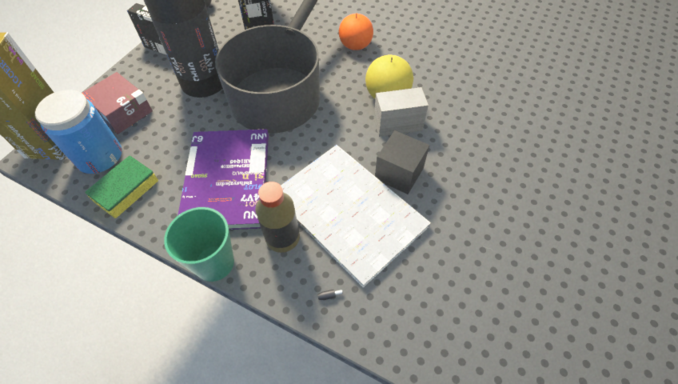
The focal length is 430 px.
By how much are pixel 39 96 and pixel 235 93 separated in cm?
29.3

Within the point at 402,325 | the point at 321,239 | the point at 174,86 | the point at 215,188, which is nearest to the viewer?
the point at 402,325

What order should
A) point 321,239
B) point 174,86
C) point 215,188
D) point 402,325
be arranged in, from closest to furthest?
1. point 402,325
2. point 321,239
3. point 215,188
4. point 174,86

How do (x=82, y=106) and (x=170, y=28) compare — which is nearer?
(x=82, y=106)

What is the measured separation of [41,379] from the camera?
1.195m

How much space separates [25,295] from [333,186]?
1.225m

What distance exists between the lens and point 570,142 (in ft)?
2.352

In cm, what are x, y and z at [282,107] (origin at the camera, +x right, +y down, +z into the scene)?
(-9.1, -13.6, 68.6)

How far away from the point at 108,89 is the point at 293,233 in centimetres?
43.5

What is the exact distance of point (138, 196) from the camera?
66.0 centimetres

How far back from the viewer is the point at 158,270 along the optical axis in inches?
53.96

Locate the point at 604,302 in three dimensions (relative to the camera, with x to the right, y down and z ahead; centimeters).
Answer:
(35.4, 14.7, 56.7)

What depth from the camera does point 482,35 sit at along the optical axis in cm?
87.2

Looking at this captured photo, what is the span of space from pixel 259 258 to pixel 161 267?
909 mm

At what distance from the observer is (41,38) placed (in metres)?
2.022

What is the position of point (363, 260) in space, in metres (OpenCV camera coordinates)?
(0.034, 0.095, 0.590)

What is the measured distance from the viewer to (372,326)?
0.553 metres

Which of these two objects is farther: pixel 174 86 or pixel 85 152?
pixel 174 86

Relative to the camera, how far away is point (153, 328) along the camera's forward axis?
1269 mm

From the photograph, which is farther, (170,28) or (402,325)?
(170,28)

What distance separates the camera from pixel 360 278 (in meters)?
0.576

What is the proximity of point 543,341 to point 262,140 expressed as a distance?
502 mm

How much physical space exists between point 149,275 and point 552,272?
119.8 centimetres
